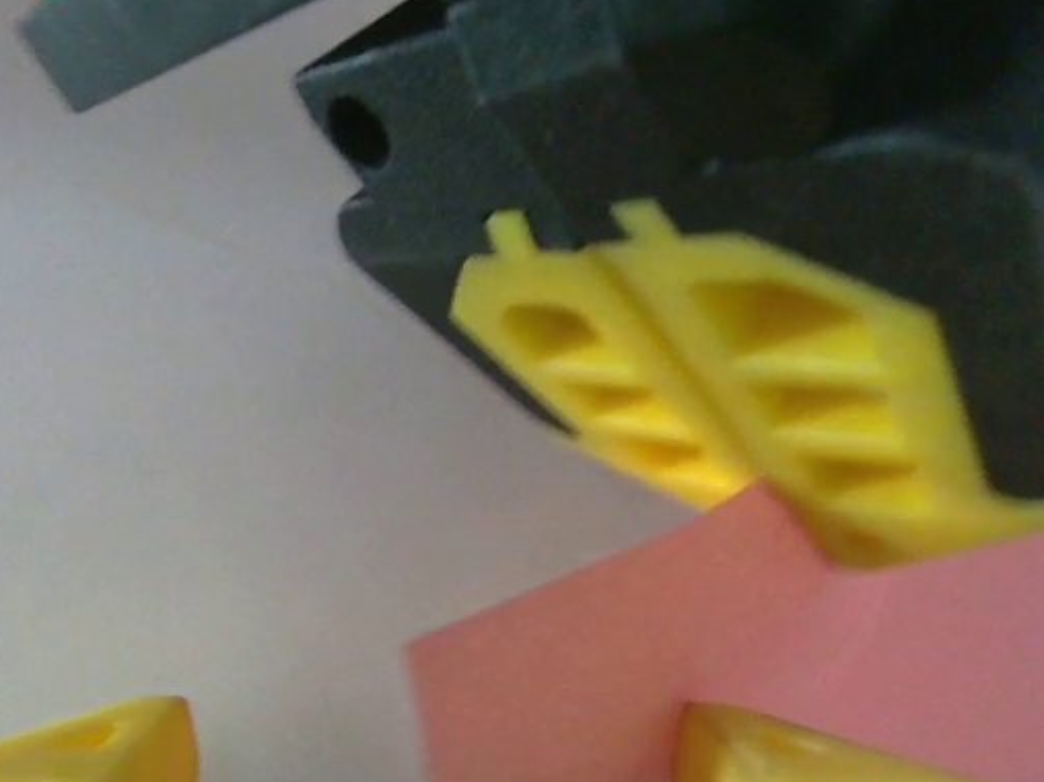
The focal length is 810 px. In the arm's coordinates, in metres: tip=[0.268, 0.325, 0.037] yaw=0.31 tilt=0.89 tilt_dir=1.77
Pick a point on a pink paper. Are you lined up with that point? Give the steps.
Pink paper: at (950, 661)
Where the gripper would land if lowered vertically: (414, 751)
Offset right in the image ~ 0.086 m
Offset up in the image ~ 0.015 m
Image right, in the arm's axes = (cos(yaw), sin(yaw)) = (cos(0.31), sin(0.31)) = (0.952, 0.305)
Image up, in the arm's axes = (-sin(yaw), cos(yaw)) = (-0.305, 0.952)
Move = offset right * image right + offset up * image up = 0.086 * (0.952, 0.305) + 0.015 * (-0.305, 0.952) = (0.077, 0.041) m
New position = tip + move = (0.268, 0.325) + (0.077, 0.041) = (0.345, 0.366) m
Length of the move = sqrt(0.077**2 + 0.041**2) = 0.087 m
Lined up (within 0.02 m)? 0.087 >= 0.02, so no
